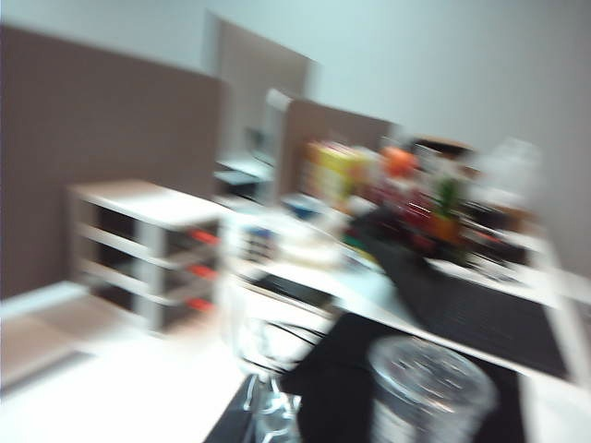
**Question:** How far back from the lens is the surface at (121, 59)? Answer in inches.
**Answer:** Estimated at 22.0in.

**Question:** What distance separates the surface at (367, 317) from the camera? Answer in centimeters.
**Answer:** About 69.9cm from the camera.

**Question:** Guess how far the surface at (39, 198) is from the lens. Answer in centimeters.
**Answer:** Its depth is about 51.8cm.

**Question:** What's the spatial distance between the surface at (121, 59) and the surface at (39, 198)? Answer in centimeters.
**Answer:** Close to 20.9cm.

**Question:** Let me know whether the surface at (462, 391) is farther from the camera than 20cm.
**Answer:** yes

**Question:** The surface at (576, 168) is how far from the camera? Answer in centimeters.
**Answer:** Roughly 174.9cm from the viewpoint.

